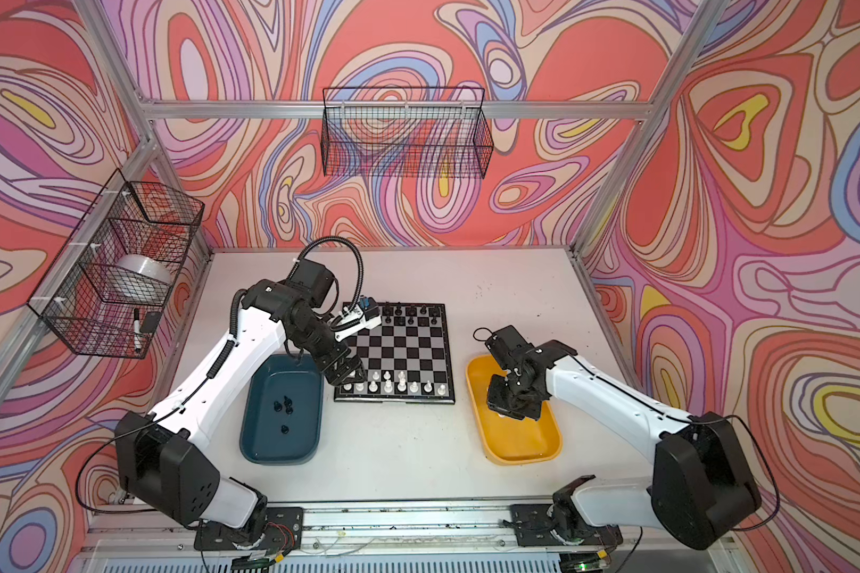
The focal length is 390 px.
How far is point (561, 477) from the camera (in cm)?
80.6
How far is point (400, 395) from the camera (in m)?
0.912
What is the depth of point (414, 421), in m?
0.898
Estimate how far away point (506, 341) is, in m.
0.710
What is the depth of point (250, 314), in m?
0.526
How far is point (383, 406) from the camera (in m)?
0.912
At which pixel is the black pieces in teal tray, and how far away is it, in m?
(288, 406), 0.892 m
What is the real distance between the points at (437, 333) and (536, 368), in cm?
41.5
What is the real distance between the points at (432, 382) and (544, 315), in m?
0.398
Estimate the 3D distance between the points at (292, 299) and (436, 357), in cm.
54.0
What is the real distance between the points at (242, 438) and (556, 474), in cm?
65.7
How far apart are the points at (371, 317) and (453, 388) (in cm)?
35.2
